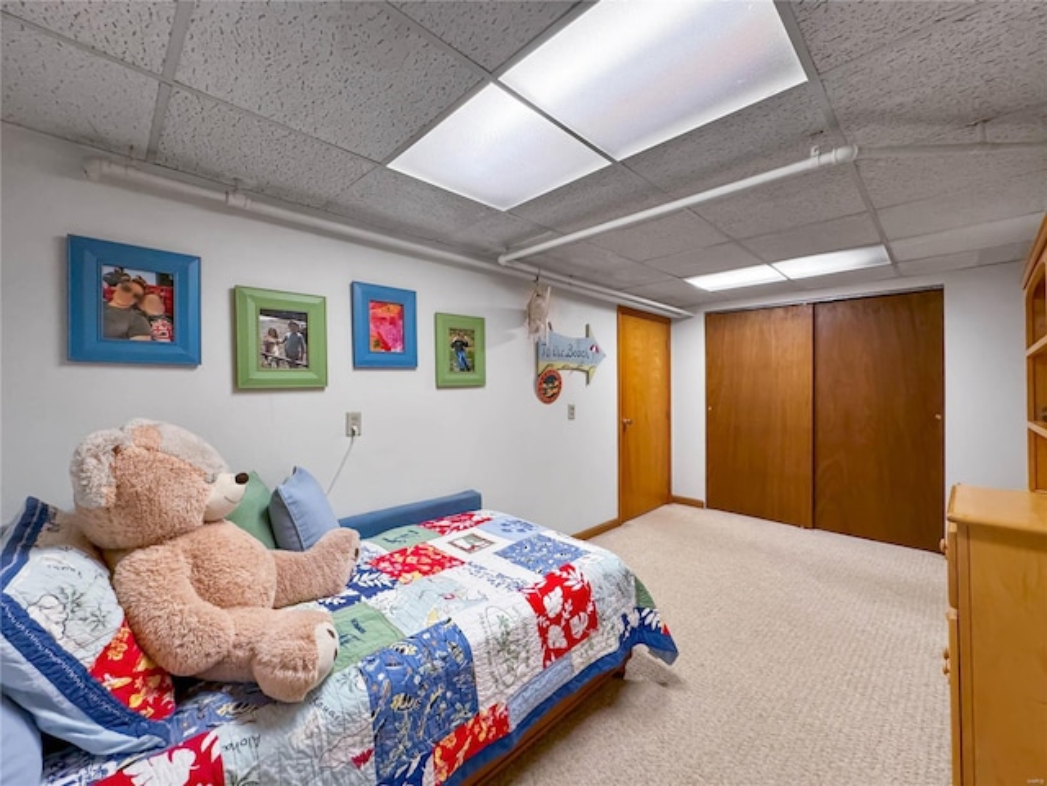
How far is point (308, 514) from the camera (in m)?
1.74
